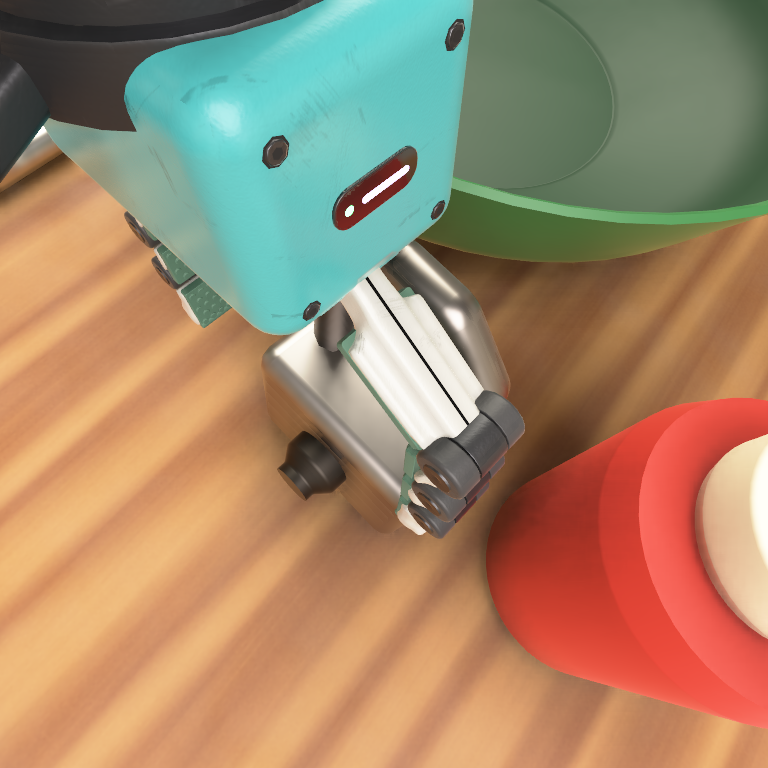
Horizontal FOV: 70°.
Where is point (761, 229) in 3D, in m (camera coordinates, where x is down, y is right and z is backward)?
(-0.109, 0.267, -0.387)

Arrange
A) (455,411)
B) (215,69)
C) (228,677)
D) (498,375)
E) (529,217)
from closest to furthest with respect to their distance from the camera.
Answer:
1. (215,69)
2. (455,411)
3. (498,375)
4. (529,217)
5. (228,677)

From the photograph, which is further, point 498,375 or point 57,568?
point 57,568

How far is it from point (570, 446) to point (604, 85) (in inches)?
11.20

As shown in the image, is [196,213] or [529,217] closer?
[196,213]

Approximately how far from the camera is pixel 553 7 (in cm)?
43.0

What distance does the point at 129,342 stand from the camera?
0.286 m

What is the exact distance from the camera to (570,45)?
0.419 m

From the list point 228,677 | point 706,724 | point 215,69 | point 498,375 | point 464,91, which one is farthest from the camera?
point 464,91

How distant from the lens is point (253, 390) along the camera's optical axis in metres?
0.286

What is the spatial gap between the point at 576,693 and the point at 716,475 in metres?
0.158

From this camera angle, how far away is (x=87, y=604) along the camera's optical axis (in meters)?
0.239

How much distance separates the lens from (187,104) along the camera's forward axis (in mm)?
63

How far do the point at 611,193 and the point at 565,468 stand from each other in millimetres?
212

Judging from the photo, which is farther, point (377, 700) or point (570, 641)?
point (377, 700)

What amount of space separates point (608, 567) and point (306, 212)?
0.451 ft

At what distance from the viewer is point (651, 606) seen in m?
0.149

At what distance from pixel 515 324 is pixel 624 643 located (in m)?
0.198

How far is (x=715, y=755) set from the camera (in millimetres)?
255

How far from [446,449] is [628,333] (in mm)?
257

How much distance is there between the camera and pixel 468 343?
0.475ft

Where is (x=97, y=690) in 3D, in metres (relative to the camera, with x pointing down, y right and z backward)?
(0.128, -0.119, -0.228)

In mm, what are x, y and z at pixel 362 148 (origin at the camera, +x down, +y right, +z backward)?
(-35, -3, -80)
